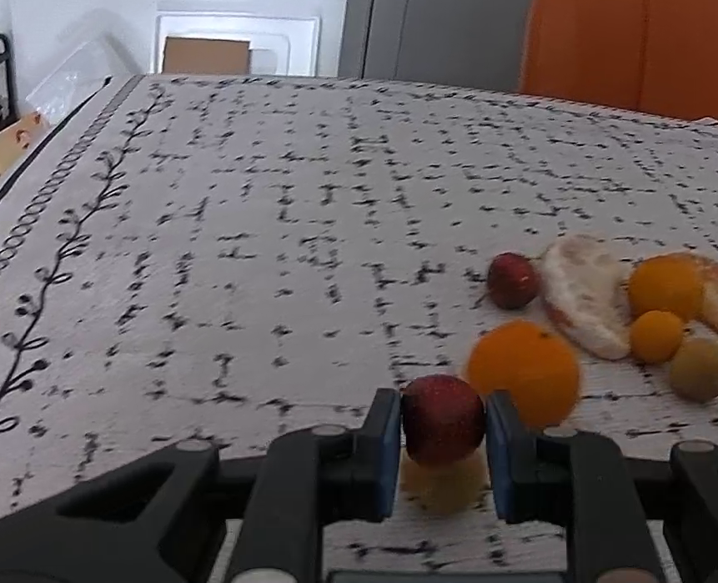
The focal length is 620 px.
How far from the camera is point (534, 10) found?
699 mm

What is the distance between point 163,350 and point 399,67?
162.4cm

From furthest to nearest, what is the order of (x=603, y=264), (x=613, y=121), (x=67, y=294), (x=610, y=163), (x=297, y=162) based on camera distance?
(x=613, y=121), (x=610, y=163), (x=297, y=162), (x=603, y=264), (x=67, y=294)

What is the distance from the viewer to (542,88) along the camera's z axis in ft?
2.32

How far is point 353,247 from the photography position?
30.2 cm

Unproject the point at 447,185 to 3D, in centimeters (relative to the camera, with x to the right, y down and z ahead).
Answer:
(5.3, -6.4, 36.9)

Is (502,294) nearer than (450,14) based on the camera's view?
Yes

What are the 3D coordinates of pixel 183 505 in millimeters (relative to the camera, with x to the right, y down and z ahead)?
(-25, 29, 80)

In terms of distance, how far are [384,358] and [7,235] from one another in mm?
204

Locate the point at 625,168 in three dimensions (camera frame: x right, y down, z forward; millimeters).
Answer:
(199, -93, 430)

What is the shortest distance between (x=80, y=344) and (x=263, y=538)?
18.9 centimetres

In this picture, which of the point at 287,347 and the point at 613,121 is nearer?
the point at 287,347

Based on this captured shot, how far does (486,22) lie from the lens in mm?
1640

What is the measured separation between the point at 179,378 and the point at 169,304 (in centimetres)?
4.3

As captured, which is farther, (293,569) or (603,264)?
(603,264)

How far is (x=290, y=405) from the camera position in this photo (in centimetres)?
22.1

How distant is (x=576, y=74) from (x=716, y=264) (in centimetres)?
52.6

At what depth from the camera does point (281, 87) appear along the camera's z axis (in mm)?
497

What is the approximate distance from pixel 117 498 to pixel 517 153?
15.42 inches

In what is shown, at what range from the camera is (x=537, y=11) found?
2.284ft

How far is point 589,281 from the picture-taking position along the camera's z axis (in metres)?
0.28

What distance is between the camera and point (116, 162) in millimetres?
361

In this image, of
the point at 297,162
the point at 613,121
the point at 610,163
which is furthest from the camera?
the point at 613,121
